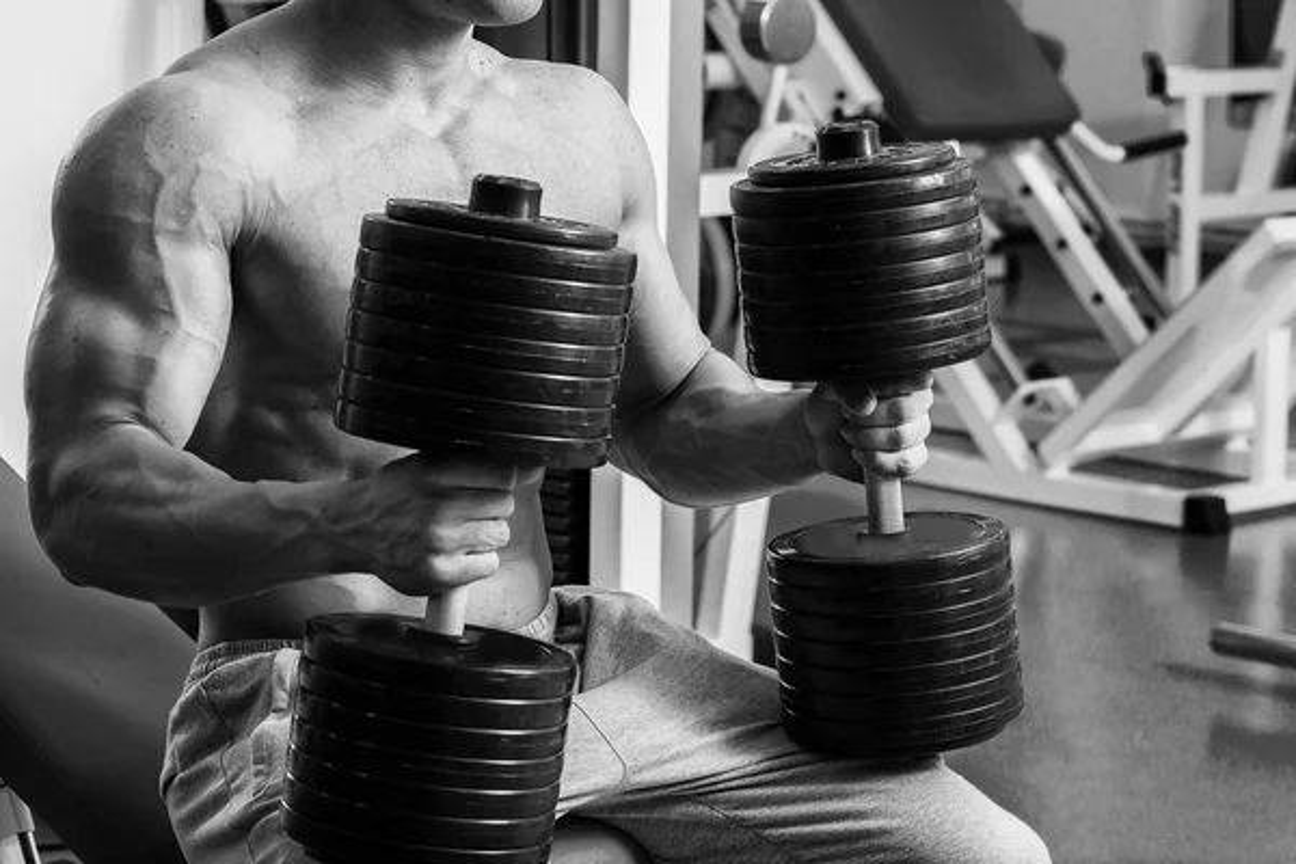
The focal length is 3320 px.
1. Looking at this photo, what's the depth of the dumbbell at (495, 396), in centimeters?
Roughly 266.0 cm
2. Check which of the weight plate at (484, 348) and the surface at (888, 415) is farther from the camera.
The surface at (888, 415)
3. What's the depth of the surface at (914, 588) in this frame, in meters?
Roughly 3.054 m
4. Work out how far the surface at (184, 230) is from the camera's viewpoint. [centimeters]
Roughly 297.9 cm
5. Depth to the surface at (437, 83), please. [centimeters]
Roughly 322.1 cm
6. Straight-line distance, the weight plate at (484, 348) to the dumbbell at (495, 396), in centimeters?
Roughly 3.9 cm
